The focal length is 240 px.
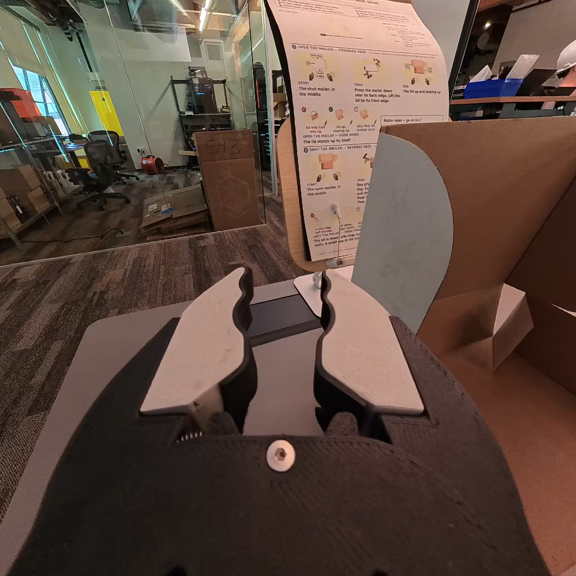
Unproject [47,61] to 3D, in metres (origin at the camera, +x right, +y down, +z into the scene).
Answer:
(-4.383, -4.137, 4.411)

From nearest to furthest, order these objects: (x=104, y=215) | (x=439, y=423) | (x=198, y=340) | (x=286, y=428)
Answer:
(x=439, y=423) < (x=198, y=340) < (x=286, y=428) < (x=104, y=215)

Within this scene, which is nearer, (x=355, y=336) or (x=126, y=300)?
(x=355, y=336)

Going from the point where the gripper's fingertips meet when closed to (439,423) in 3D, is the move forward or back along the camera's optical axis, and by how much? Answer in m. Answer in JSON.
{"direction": "back", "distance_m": 0.085}

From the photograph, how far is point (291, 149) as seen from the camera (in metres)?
0.35

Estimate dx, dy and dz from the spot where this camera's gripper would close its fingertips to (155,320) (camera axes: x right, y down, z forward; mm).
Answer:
(-269, 76, 348)

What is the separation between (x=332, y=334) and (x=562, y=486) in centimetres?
39.2

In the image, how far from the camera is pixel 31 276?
206.2 centimetres

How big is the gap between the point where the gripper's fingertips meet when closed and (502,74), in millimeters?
2680

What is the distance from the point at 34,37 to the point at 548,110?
7513mm

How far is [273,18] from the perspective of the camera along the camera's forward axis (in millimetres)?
341

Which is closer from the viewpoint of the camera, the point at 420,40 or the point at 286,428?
the point at 286,428

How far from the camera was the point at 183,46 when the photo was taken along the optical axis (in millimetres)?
4723

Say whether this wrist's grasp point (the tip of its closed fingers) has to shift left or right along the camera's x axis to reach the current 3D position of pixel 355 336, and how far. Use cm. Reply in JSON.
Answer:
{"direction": "right", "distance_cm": 2.4}

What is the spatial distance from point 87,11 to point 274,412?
715.2 cm

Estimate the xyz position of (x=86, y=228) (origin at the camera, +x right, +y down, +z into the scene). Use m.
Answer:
(-2.475, -0.735, 2.969)

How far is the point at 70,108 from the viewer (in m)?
4.72

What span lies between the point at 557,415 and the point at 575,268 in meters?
0.20

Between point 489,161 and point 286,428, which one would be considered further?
point 286,428

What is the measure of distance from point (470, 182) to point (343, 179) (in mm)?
177

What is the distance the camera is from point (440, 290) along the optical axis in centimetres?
35.7

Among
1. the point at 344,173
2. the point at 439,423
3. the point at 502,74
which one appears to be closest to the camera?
the point at 439,423

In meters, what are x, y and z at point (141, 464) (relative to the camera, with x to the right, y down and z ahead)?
(-0.030, 0.036, 0.049)

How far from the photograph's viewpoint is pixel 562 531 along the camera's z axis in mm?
236

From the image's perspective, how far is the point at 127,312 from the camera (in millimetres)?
1638

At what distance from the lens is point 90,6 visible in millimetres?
4154

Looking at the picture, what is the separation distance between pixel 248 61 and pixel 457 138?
5662 mm
